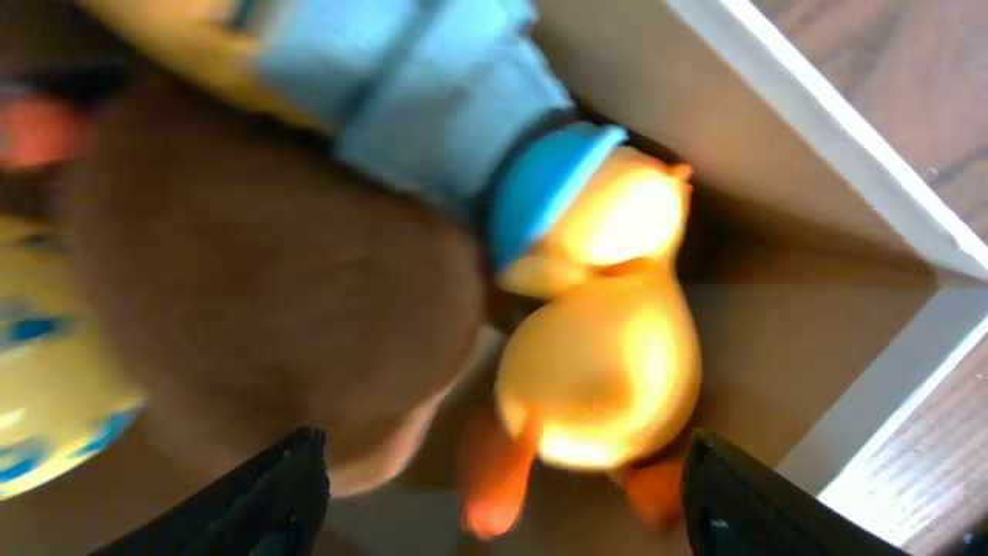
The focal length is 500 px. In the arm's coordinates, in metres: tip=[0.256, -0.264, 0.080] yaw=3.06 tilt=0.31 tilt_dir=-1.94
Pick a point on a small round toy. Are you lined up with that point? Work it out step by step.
Small round toy: at (70, 400)
Where the gripper would land: (482, 381)
Error right in the image: about -0.090 m
Error up in the image: about 0.005 m, ignoring height (the point only appears below the landing spot because of the viewpoint)
Image right, in the arm's axes = (cos(yaw), sin(yaw)) = (cos(3.06), sin(3.06)) = (-0.997, 0.082)
Image up, in the arm's axes = (-sin(yaw), cos(yaw)) = (-0.082, -0.997)
Move = error right * image right + error up * image up = -0.090 * (-0.997, 0.082) + 0.005 * (-0.082, -0.997) = (0.089, -0.012) m
New position = tip + move = (0.256, -0.264) + (0.089, -0.012) = (0.345, -0.276) m
Length of the move = sqrt(0.089^2 + (-0.012)^2) = 0.090 m
Lined up (within 0.02 m)? 0.090 >= 0.02, so no
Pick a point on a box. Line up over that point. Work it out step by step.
Box: at (835, 261)
Where the gripper would land: (482, 381)
Error right in the image: about 0.086 m
Error up in the image: about 0.034 m
Image right, in the arm's axes = (cos(yaw), sin(yaw)) = (cos(3.06), sin(3.06)) = (-0.997, 0.082)
Image up, in the arm's axes = (-sin(yaw), cos(yaw)) = (-0.082, -0.997)
Move = error right * image right + error up * image up = 0.086 * (-0.997, 0.082) + 0.034 * (-0.082, -0.997) = (-0.089, -0.027) m
New position = tip + move = (0.256, -0.264) + (-0.089, -0.027) = (0.167, -0.291) m
Length of the move = sqrt((-0.089)^2 + (-0.027)^2) = 0.093 m
Already lined up (within 0.02 m)? 0.093 >= 0.02, so no
